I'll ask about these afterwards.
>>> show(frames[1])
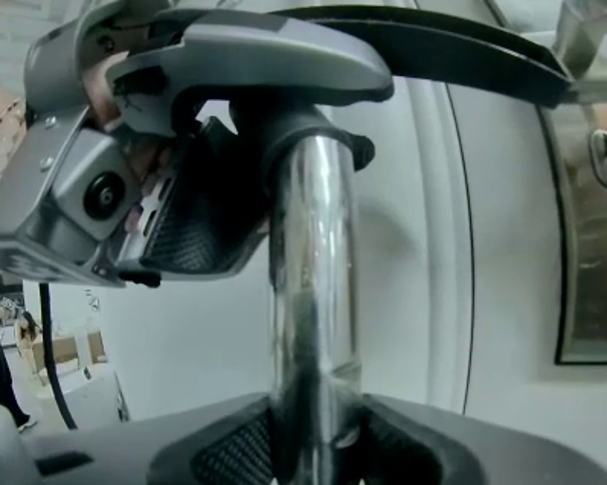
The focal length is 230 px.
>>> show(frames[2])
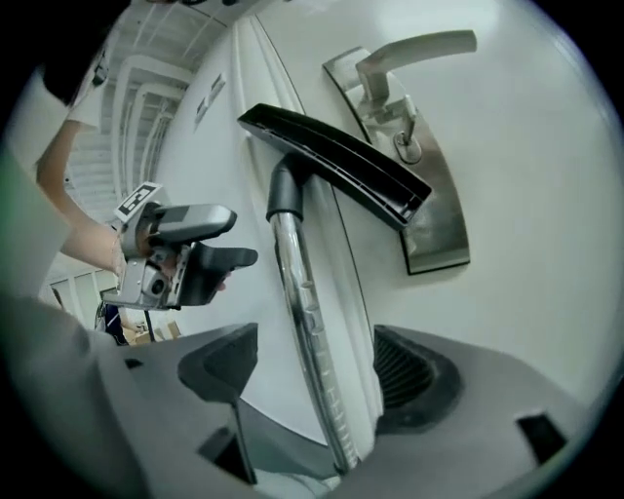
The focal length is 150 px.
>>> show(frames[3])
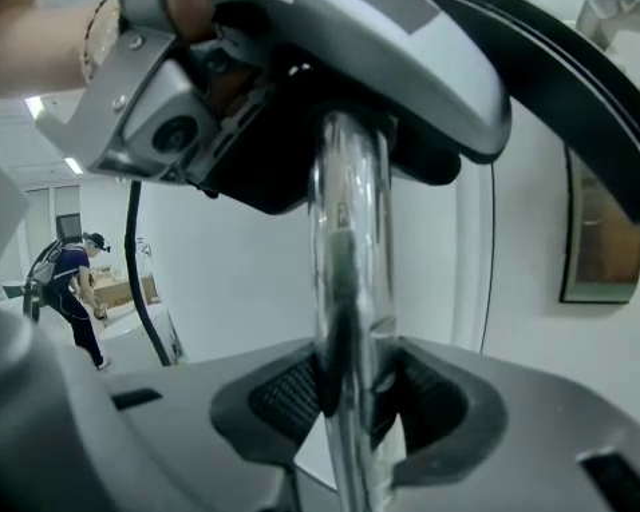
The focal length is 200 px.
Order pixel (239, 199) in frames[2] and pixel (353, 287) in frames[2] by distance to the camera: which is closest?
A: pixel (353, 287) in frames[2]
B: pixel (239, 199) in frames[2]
A
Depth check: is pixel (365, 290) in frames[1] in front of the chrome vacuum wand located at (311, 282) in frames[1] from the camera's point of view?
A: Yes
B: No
B
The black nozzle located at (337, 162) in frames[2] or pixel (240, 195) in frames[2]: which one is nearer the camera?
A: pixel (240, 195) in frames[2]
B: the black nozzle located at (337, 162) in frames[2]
B
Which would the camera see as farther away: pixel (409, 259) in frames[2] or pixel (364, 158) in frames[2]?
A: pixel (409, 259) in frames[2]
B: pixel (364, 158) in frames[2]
A
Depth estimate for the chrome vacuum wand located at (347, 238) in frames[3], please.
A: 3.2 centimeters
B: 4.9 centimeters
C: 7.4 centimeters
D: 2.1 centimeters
C
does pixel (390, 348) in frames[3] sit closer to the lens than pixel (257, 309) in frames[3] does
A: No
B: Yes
B
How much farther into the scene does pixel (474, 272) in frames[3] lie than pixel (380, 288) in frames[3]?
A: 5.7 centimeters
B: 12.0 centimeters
A
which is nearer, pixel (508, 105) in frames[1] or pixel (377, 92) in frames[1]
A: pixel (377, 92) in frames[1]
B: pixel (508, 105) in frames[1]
A
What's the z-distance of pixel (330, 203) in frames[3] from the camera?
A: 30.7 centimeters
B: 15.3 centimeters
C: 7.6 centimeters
C
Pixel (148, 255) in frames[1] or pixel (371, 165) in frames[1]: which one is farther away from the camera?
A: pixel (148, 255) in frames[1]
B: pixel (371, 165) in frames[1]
B
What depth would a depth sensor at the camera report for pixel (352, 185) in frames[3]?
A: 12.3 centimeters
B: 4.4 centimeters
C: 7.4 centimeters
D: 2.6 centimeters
C
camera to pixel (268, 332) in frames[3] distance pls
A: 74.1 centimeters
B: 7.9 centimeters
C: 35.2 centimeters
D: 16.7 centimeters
C
